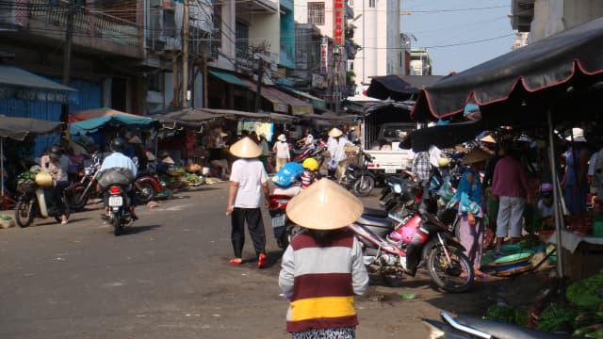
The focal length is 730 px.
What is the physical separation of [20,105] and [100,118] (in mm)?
2951

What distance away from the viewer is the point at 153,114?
26172 mm

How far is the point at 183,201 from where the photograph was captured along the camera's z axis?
20266 millimetres

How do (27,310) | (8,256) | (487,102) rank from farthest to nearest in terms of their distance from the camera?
(8,256), (27,310), (487,102)

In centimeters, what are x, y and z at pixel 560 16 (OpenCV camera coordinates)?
(616, -364, 1741)

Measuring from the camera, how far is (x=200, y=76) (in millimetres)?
34875

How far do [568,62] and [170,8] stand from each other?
2615 cm

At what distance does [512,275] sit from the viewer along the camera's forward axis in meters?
9.38

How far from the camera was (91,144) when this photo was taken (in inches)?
876

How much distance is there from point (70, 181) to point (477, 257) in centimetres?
1137

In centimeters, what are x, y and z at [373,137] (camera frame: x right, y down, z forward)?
(240, -108, 2438)

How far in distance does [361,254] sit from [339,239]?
194 mm

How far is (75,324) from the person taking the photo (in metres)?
7.22

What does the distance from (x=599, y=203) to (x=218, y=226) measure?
785cm

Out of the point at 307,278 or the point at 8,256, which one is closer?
the point at 307,278

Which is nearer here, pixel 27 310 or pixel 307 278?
pixel 307 278

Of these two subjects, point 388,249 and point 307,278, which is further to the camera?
point 388,249

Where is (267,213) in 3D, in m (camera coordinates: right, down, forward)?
(-0.82, 1.04, 17.42)

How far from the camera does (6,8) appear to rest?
1969cm

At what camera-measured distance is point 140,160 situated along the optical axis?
834 inches

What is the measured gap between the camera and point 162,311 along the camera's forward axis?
7.82 m

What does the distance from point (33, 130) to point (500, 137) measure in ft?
33.2

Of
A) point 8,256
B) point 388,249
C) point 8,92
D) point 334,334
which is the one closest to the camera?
point 334,334
